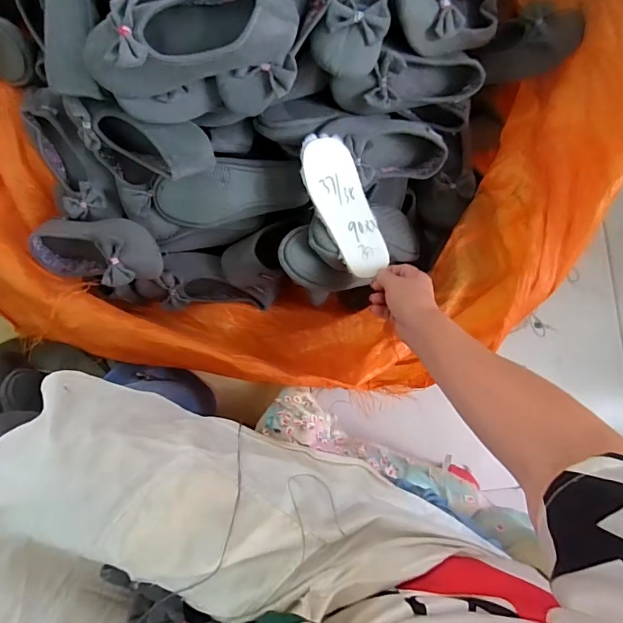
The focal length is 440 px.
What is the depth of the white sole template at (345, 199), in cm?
59.6
